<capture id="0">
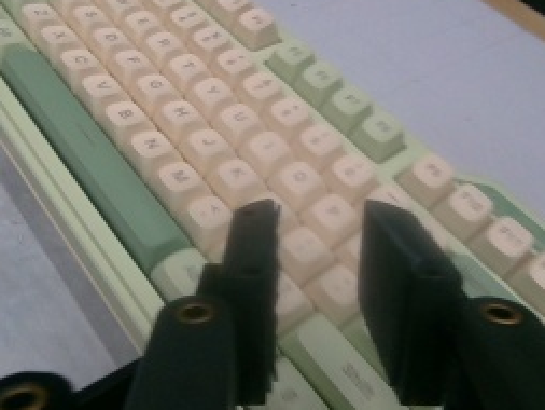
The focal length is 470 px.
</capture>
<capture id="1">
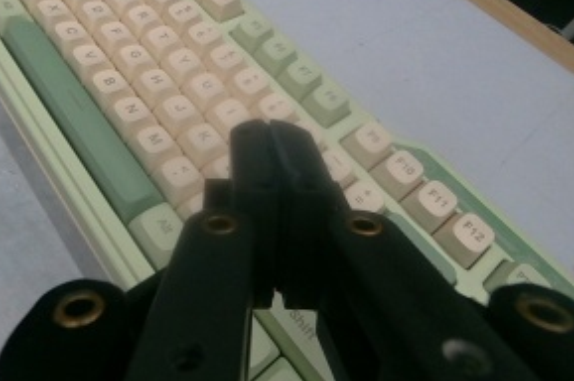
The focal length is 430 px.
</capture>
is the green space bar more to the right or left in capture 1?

Left

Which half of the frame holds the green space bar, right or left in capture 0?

Left

